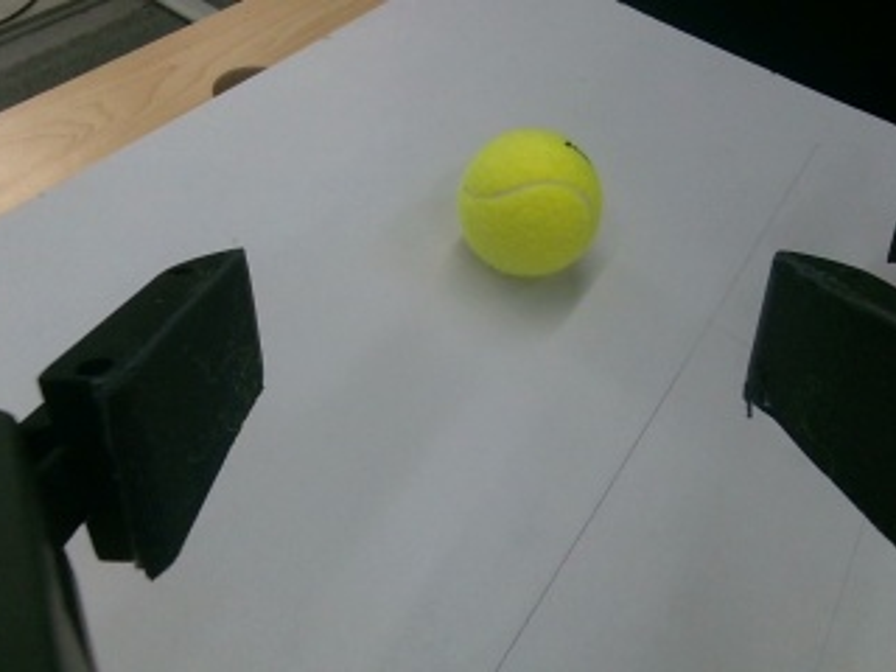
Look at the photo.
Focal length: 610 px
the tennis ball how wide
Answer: 6.2 centimetres
